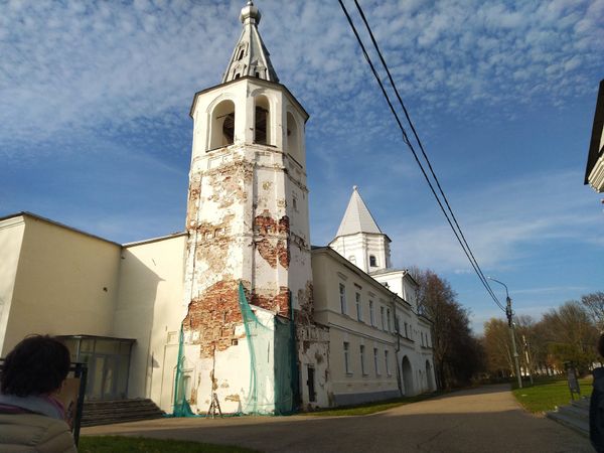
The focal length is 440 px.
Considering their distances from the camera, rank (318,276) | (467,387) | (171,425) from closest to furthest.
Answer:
(171,425)
(318,276)
(467,387)

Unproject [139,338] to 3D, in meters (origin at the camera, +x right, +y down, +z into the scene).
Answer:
(-8.06, 5.56, 21.61)

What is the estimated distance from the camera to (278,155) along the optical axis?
22578mm

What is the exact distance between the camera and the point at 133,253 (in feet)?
78.0

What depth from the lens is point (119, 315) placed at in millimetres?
22844

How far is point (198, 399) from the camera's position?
1812 centimetres

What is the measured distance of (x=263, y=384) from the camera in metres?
17.1

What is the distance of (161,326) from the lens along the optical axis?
2119cm

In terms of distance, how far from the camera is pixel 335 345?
23172mm

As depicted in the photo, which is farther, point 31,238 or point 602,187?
point 31,238

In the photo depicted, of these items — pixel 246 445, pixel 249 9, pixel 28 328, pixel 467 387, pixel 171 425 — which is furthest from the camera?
pixel 467 387

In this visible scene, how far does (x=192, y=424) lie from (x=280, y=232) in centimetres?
932

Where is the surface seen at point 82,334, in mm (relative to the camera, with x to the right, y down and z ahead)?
(-10398, 5116, 20609)

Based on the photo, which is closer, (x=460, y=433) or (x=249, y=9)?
(x=460, y=433)

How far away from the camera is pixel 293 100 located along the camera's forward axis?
25250 mm

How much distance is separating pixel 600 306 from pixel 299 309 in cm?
6598

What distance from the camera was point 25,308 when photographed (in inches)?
730

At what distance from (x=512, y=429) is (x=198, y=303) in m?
13.6

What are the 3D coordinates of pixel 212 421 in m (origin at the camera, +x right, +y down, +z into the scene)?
(-3.19, 6.96, 15.59)

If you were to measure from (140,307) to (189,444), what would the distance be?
571 inches

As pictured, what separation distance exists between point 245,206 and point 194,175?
13.2ft

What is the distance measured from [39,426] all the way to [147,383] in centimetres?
2030

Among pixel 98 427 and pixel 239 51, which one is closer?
pixel 98 427
